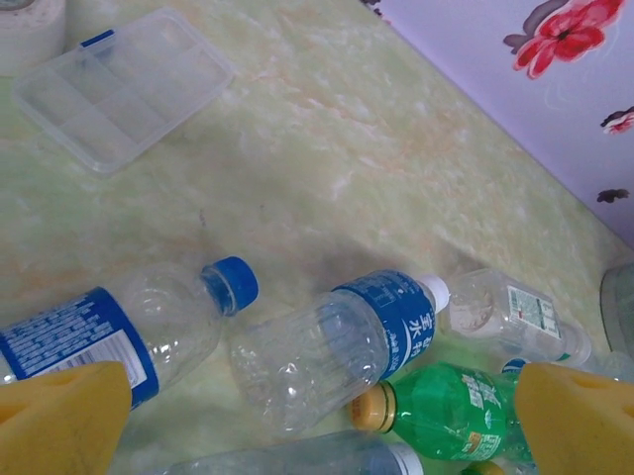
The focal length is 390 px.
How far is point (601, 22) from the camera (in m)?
0.431
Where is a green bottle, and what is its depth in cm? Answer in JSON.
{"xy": [452, 411], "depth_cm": 24.3}
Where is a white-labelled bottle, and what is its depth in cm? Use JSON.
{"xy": [153, 321], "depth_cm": 17.0}
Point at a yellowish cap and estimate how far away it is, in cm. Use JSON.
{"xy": [372, 410], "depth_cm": 23.5}
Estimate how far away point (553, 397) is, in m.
0.078
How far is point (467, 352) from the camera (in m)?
0.344
